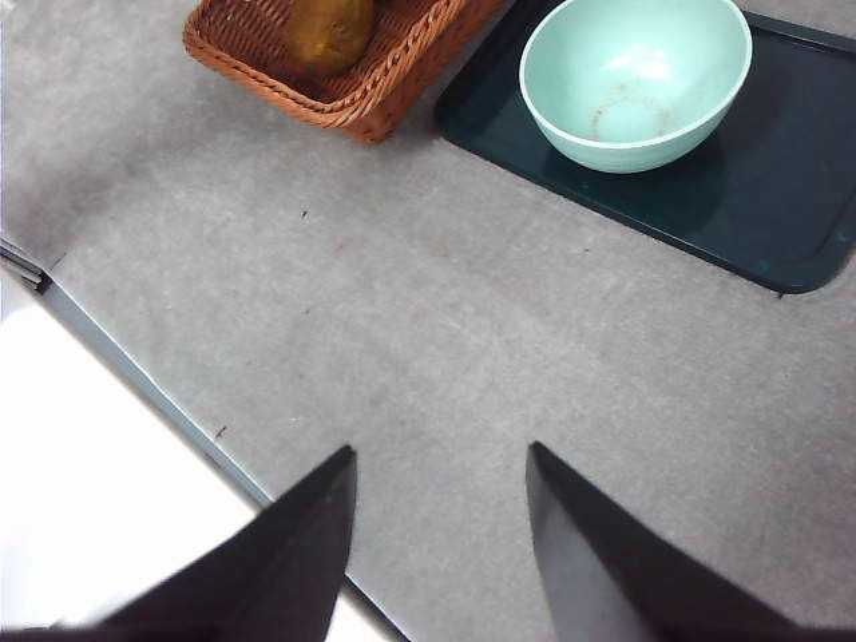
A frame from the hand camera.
Input: How far sideways must you move the gripper to be aligned with the bowl seen at (634, 80)?
(1) 12 cm to the left (2) 12 cm to the right
Output: (2)
Input: Would the gripper still be short of the bowl seen at (634, 80) after advancing 50 cm in the direction it points?
(1) Yes (2) No
Output: (2)
